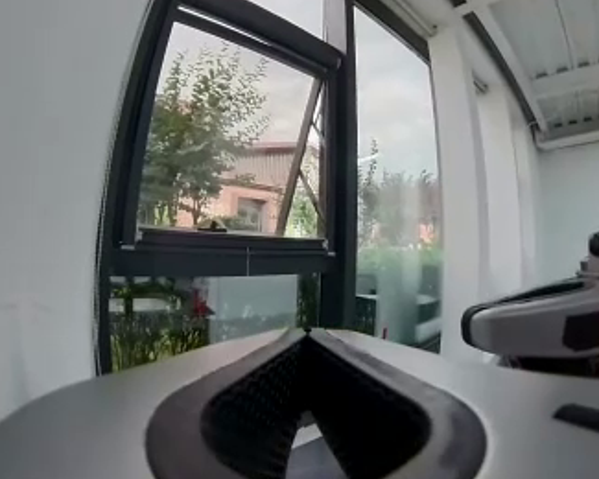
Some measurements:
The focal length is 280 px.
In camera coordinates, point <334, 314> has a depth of 40 inches.
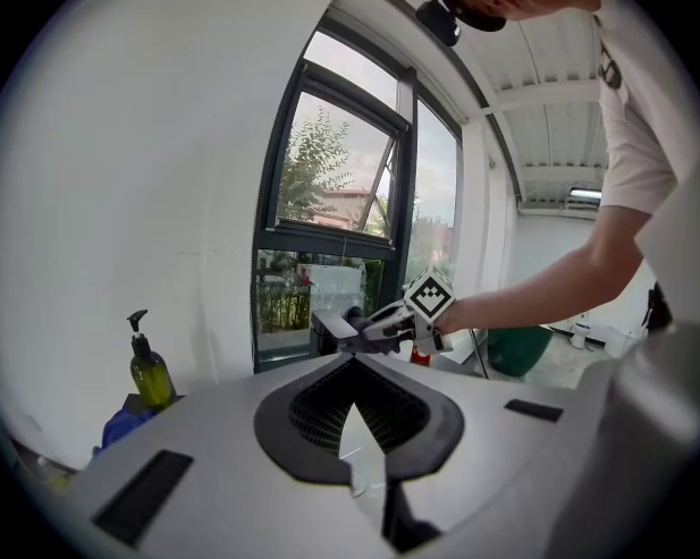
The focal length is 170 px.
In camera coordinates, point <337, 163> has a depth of 29 inches.
